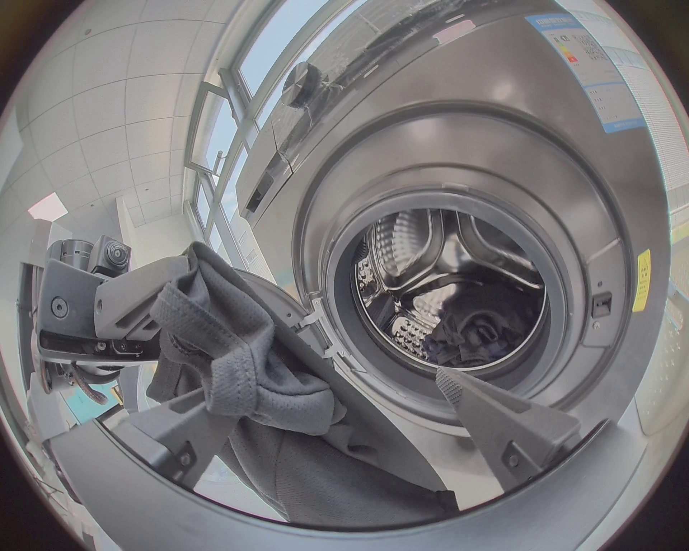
- Tell me how far into the scene pixel (191, 216) sits, measured from the camera.
Options: 1.460 metres | 4.310 metres | 2.095 metres | 3.005 metres
- 3.005 metres
- How far off is pixel (418, 199) from whoever took this picture?
Options: 0.156 metres | 0.094 metres
- 0.156 metres
- Can you tell how far pixel (515, 249) is from the camera?
Options: 0.497 metres | 0.318 metres | 0.778 metres
- 0.318 metres
- Depth of pixel (409, 391) from the viewer?
Options: 0.275 metres | 0.145 metres
- 0.275 metres
- How much further from the camera does pixel (284, 211) appear to be than pixel (453, 197)?
Options: 0.090 metres | 0.142 metres | 0.351 metres | 0.223 metres
- 0.142 metres
